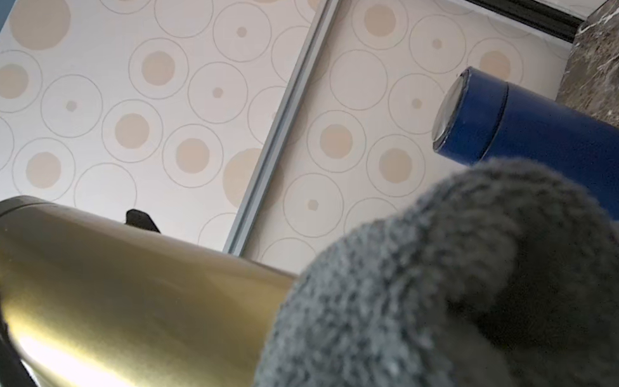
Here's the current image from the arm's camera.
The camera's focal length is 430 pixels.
Using depth, how far is point (x=132, y=16) from point (x=328, y=57)? Measure in m.
=> 0.355
The blue flask at (x=593, y=172) — depth? Measure in m.
=> 0.278
Distance of point (x=328, y=57) from the lens? Measure in m.
=> 0.758
Hey, which is nearer the camera, point (x=120, y=344) or point (x=207, y=52)?
=> point (x=120, y=344)
